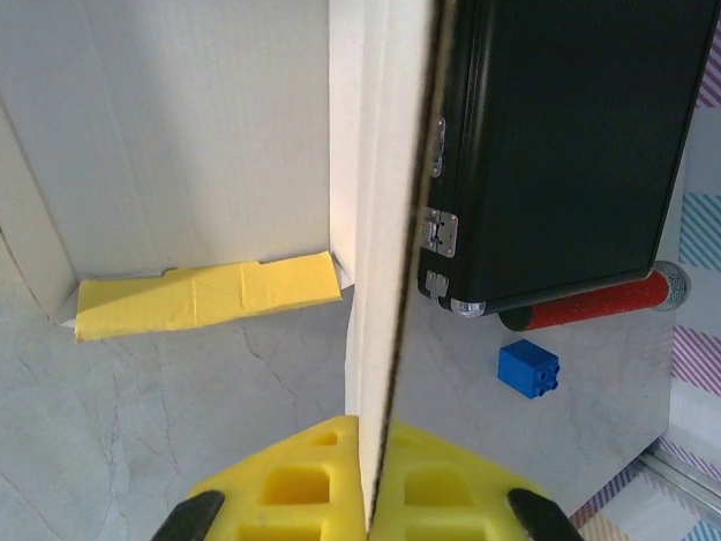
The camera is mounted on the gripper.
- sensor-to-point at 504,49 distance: 23.1 centimetres
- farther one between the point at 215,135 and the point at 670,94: The point at 670,94
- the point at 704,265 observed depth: 50.1 centimetres
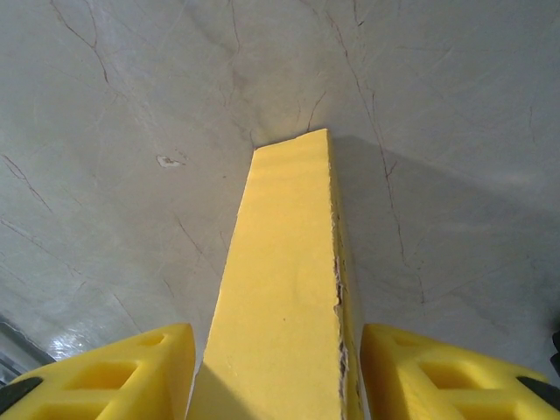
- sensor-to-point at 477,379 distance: 6.6 centimetres
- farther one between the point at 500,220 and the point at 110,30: The point at 500,220
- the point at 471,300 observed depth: 19.6 centimetres
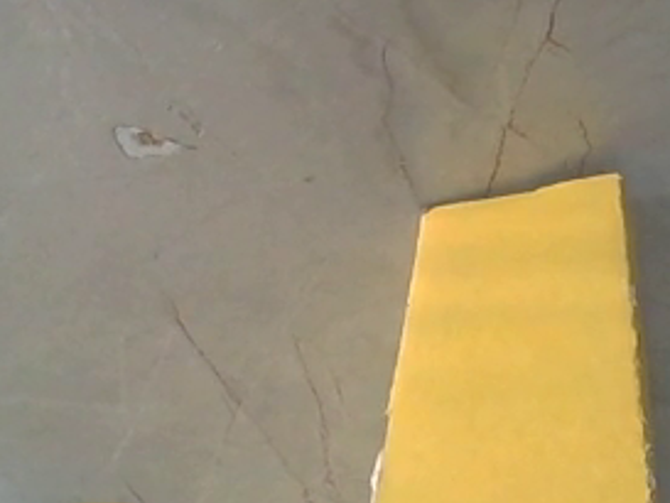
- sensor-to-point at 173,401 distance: 18.0 centimetres
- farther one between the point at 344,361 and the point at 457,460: The point at 344,361
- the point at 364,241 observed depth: 15.2 centimetres
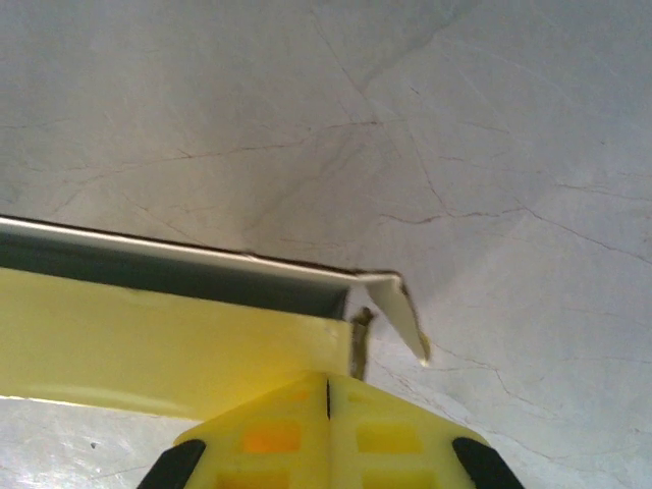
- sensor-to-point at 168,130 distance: 20.6 centimetres
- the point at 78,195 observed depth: 22.2 centimetres
